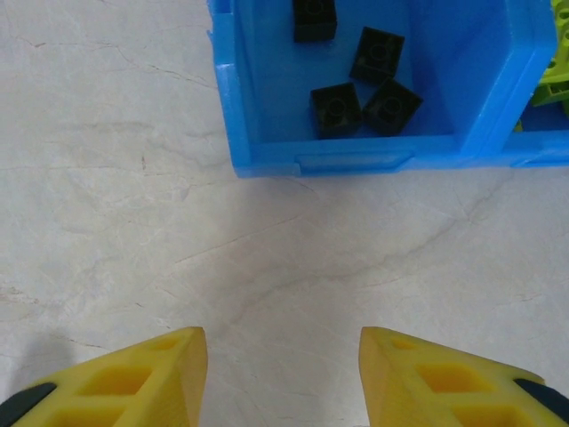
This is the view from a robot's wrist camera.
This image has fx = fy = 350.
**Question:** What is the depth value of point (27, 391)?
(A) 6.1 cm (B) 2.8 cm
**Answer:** A

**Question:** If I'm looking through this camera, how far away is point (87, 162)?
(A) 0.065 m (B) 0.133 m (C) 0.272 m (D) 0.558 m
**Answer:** C

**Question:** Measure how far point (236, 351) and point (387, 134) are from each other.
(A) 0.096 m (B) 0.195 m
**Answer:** B

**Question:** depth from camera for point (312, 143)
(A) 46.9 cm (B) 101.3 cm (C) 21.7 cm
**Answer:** C

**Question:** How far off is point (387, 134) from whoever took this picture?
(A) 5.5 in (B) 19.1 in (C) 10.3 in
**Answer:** C

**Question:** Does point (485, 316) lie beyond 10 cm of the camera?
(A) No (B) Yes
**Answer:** B

